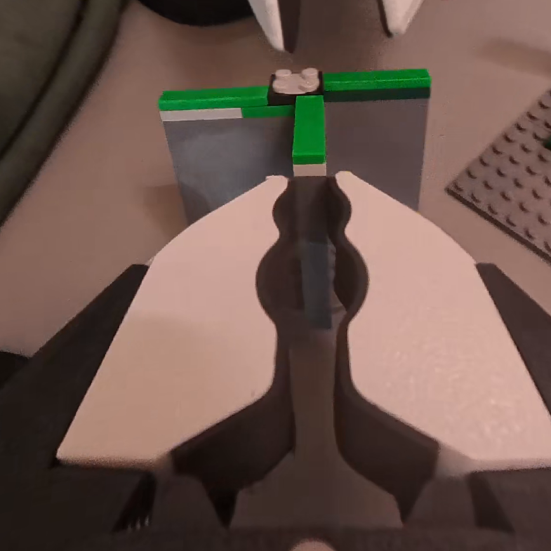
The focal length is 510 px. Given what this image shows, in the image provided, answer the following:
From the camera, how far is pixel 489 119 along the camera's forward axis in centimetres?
21.0

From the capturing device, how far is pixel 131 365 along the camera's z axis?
8.0 centimetres

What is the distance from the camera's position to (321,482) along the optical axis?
167 mm

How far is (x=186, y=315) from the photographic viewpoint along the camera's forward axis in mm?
87

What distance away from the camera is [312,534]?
0.056 m

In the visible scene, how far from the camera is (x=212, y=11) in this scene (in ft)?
0.872

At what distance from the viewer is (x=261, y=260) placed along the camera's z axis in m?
0.098
